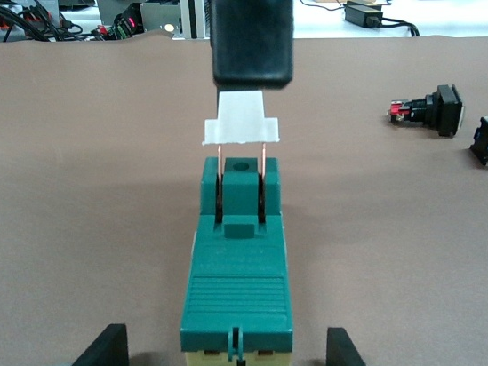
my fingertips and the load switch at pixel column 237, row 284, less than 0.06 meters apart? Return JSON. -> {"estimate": true}
